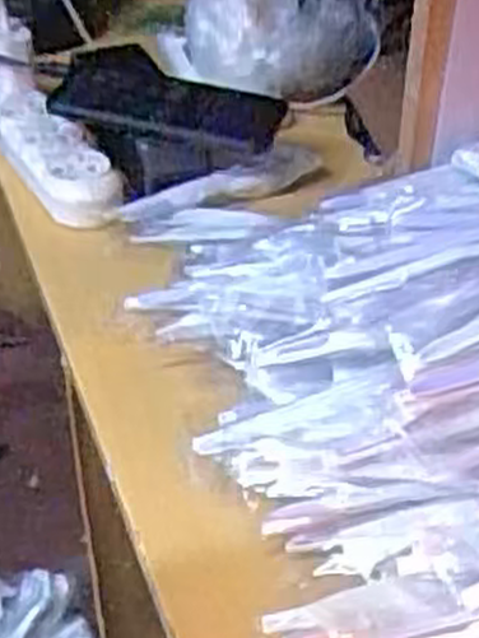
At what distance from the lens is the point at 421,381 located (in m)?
0.464

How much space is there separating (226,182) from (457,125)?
167 mm

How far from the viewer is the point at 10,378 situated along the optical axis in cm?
137.4

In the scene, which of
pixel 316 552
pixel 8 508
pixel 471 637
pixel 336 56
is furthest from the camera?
pixel 8 508

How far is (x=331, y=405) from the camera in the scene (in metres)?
0.511

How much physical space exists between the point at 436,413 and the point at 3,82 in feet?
1.616

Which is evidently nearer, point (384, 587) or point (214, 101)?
point (384, 587)

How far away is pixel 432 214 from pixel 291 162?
0.729 ft

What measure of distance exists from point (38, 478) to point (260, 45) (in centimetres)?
66.9

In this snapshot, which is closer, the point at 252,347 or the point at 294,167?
the point at 252,347

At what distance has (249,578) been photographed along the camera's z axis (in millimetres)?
480

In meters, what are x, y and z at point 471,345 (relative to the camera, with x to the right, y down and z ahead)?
(0.109, 0.013, 0.475)

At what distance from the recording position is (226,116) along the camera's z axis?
74.9cm

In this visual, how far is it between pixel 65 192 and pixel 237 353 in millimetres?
221

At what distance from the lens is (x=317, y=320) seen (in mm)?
535

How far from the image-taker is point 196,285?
0.641 metres

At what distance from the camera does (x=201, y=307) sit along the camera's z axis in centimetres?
62.0

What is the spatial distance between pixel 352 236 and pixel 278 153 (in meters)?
0.208

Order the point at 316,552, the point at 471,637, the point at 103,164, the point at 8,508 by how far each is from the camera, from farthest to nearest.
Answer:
1. the point at 8,508
2. the point at 103,164
3. the point at 316,552
4. the point at 471,637

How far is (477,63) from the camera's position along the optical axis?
643 millimetres

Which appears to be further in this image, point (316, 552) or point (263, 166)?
point (263, 166)

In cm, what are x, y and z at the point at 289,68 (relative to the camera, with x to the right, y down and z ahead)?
(4.1, -20.0, 83.3)

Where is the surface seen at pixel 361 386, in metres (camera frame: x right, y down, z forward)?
(0.062, 0.034, 0.513)
